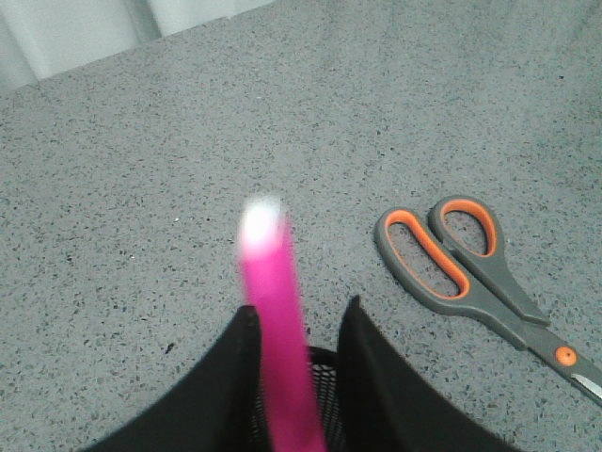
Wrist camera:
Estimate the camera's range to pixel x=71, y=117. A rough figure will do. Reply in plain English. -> Measured from the camera, pixel x=71, y=117 is 0.36 meters away.
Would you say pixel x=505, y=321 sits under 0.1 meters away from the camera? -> no
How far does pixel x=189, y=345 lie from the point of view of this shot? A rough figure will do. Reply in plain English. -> Seen from the camera, pixel x=189, y=345 lies at a depth of 0.25 meters.
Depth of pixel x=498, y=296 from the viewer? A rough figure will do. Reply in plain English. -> The z-distance from the camera to pixel x=498, y=296 is 0.26 meters.
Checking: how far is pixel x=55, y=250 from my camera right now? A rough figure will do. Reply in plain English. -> The camera depth at pixel x=55, y=250 is 0.28 meters.
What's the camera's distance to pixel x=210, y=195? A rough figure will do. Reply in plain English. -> Pixel x=210, y=195 lies at roughly 0.31 meters from the camera.
